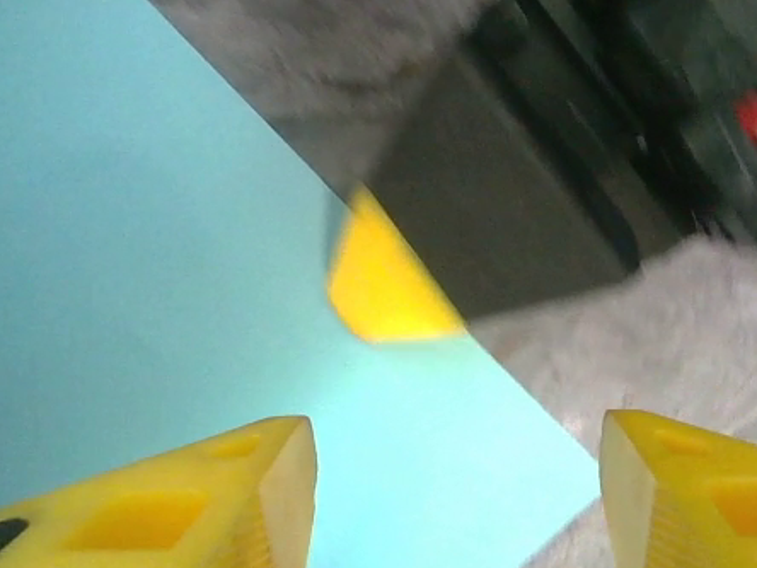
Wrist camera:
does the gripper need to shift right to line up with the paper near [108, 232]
No.
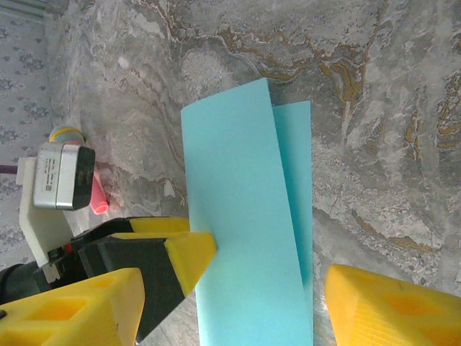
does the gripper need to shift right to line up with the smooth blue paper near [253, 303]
Yes.
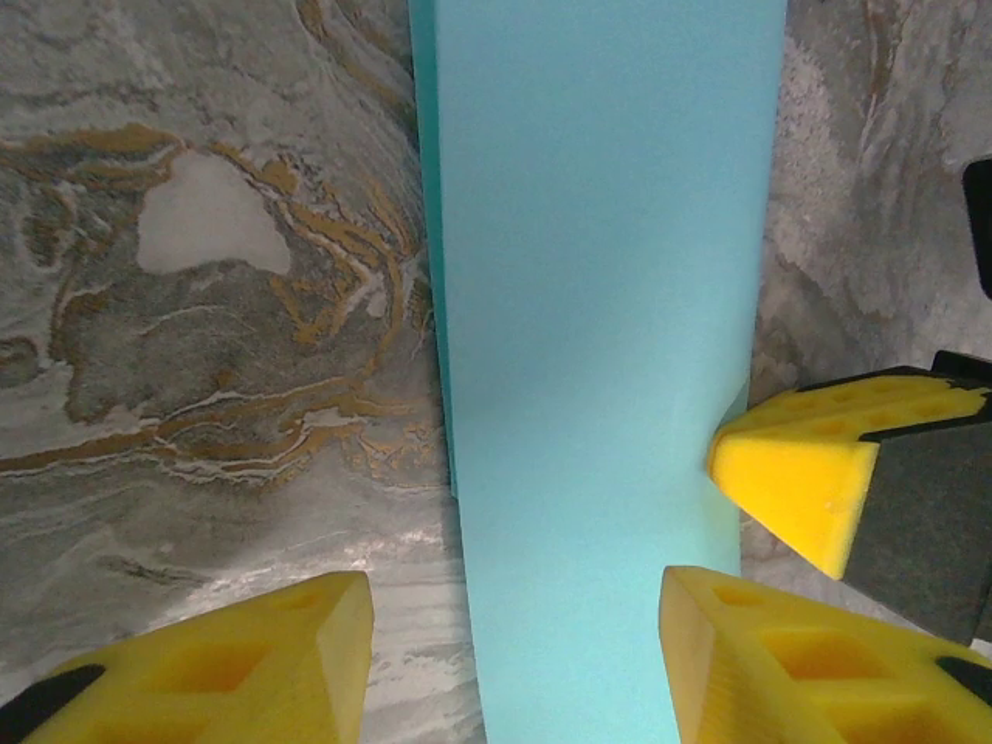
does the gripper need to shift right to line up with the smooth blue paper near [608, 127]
Yes.
